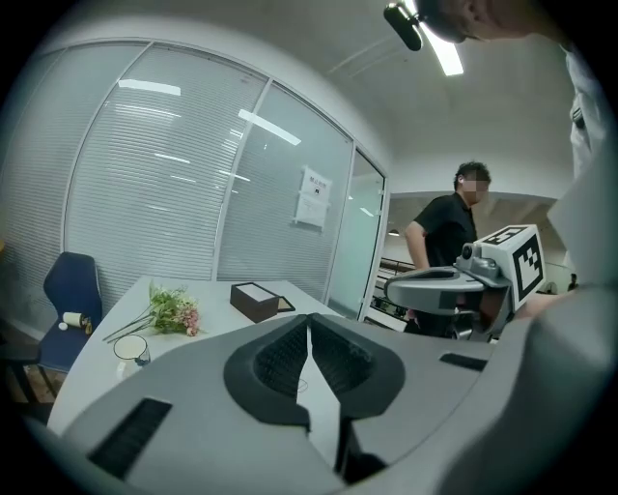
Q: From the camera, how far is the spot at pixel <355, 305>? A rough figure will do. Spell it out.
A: Two hundred eighteen centimetres.
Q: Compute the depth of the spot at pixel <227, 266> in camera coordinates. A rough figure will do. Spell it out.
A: Eighty-eight centimetres.
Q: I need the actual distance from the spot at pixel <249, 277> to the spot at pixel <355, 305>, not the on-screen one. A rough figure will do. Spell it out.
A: One hundred eighty-three centimetres.
